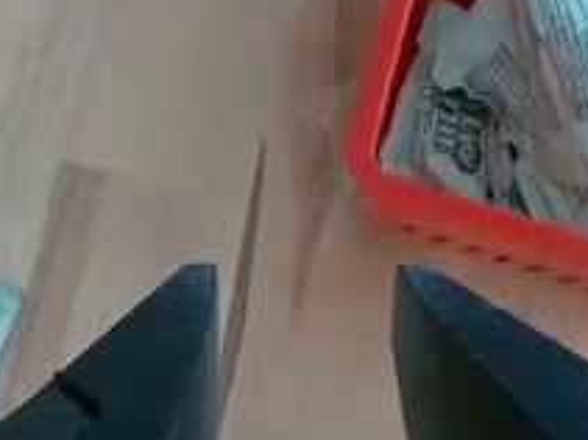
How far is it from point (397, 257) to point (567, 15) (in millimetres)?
64

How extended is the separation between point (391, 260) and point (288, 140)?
0.036 meters

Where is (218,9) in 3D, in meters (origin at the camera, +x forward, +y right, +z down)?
(0.218, -0.019, -0.051)

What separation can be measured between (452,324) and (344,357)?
4.38 inches

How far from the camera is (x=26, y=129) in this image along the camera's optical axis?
202 mm

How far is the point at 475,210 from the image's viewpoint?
15.4cm

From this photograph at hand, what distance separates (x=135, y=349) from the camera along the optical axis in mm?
81

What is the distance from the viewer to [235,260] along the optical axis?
20.1 cm

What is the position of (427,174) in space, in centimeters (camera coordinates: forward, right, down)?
(19.7, 2.8, -1.0)

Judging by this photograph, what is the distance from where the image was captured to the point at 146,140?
0.676 ft

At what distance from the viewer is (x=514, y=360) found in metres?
0.081

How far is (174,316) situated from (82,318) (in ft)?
0.356

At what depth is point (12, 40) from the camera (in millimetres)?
208

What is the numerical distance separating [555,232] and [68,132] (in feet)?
0.359

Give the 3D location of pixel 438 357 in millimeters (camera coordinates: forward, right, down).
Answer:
(90, 14, 13)

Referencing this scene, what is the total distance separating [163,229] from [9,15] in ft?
0.211

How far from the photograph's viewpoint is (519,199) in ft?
0.633

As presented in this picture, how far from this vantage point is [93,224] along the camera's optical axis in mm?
199
